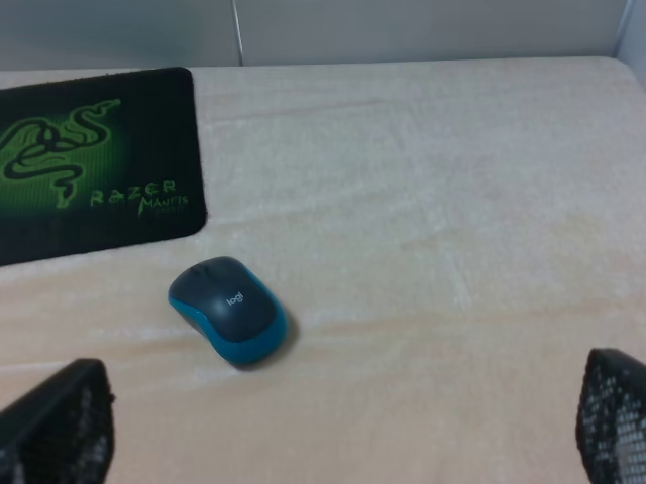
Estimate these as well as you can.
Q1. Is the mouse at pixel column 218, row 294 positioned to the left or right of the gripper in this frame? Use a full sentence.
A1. The side of the gripper that the mouse at pixel column 218, row 294 is on is the left.

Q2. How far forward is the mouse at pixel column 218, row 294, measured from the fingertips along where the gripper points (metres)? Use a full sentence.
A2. Measured along the approach axis, the fingertips are short of the mouse at pixel column 218, row 294 by 0.26 metres.

